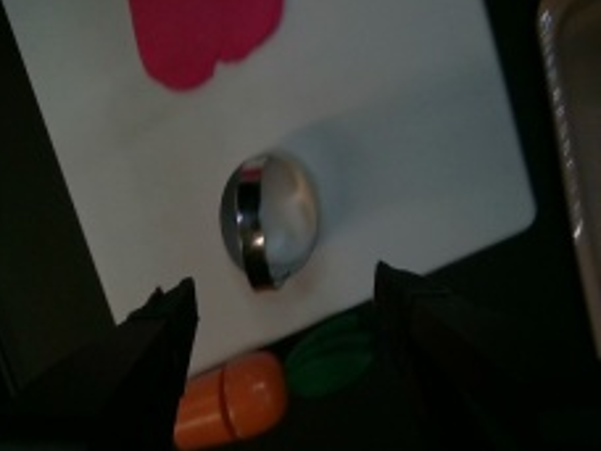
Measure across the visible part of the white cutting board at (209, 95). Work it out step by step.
True size ≈ 27.3 cm
Edge pixels: (55, 150), (480, 0)
Size in pixels = √((480 − 55)² + (150 − 0)²) = 451 px
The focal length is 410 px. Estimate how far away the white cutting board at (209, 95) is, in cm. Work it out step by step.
Depth = focal length × true size ÷ size in pixels = 410 × 27.3 ÷ 451 = 24.8 cm
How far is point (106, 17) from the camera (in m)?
0.26
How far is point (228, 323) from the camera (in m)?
0.28
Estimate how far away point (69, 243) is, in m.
0.29
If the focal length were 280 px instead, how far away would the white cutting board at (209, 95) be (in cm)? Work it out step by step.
Depth = focal length × true size ÷ size in pixels = 280 × 27.3 ÷ 451 = 16.9 cm
